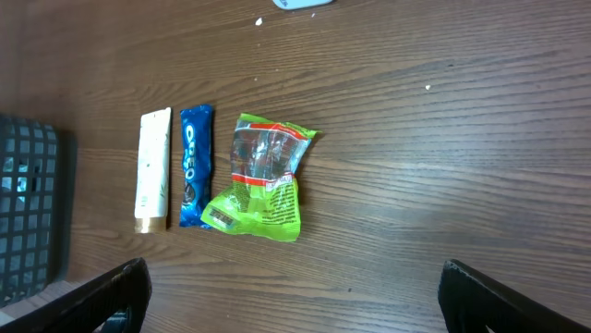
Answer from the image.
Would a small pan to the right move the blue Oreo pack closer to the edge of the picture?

Yes

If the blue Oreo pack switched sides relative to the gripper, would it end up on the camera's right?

Yes

